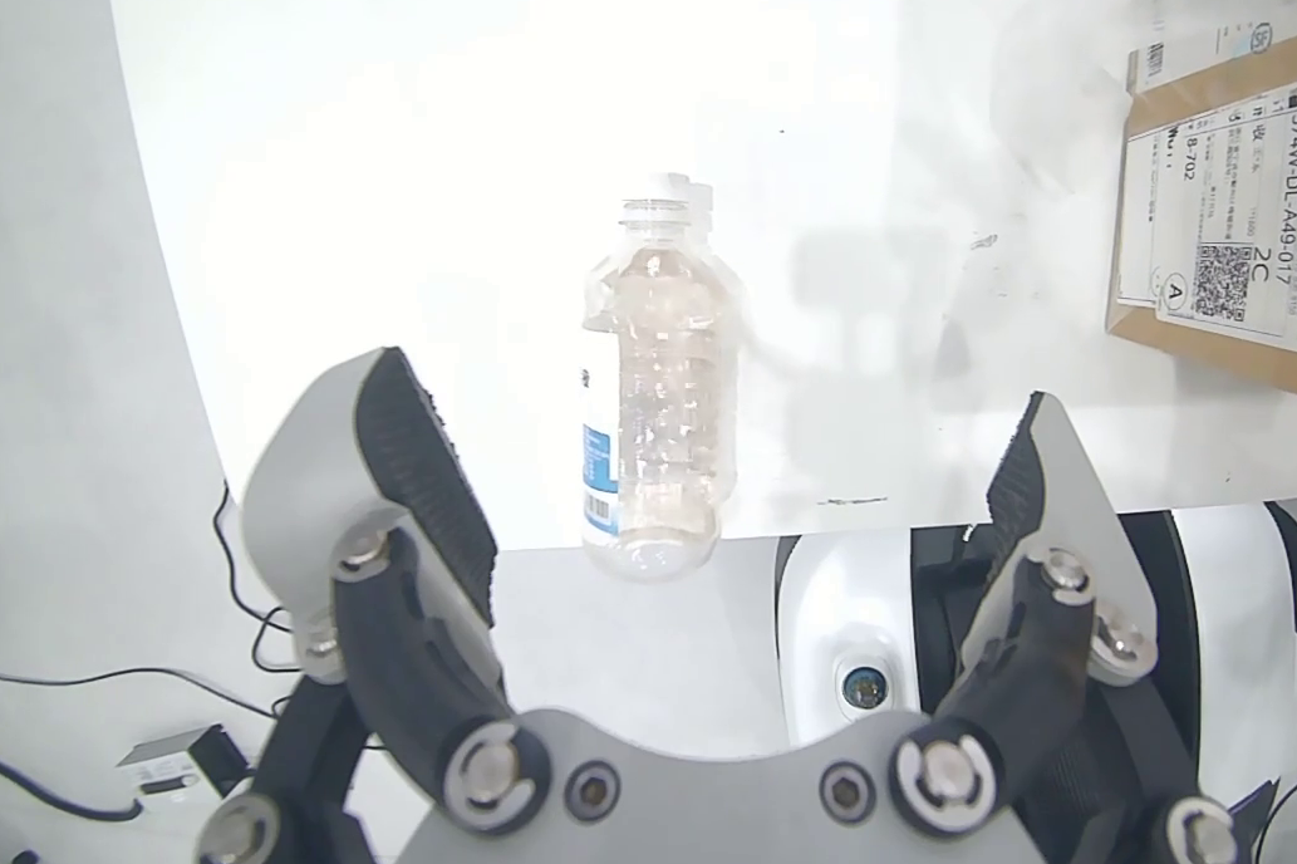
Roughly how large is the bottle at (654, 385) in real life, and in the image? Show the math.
Physical size ≈ 18.9 cm
Endpoints: (650, 579), (659, 176)
Apparent size = sqrt((659 - 650)^2 + (579 - 176)^2) = 403 px
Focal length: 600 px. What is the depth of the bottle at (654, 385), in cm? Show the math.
Depth = focal length * physical size / apparent size = 600 * 18.9 / 403 = 28.1 cm
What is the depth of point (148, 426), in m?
1.04
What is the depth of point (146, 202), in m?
0.97
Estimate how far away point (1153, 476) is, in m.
0.30
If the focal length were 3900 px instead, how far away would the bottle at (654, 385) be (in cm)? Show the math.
Depth = focal length * physical size / apparent size = 3900 * 18.9 / 403 = 182.9 cm
